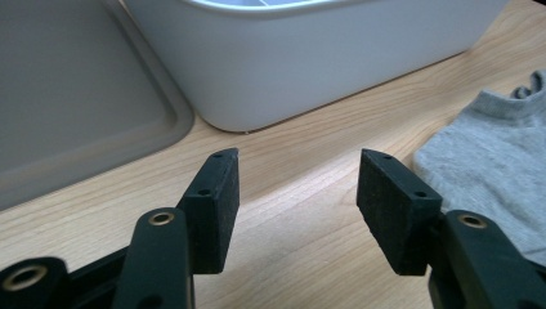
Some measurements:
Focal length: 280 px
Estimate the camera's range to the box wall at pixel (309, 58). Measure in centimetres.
Roughly 15.3 centimetres.

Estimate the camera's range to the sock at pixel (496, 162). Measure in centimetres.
Roughly 16.8 centimetres.

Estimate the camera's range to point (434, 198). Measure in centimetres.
Roughly 6.9 centimetres.

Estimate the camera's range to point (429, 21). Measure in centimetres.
Roughly 19.3 centimetres.

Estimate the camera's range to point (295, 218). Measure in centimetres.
Roughly 14.2 centimetres.

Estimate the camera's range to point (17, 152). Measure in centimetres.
Roughly 14.7 centimetres.

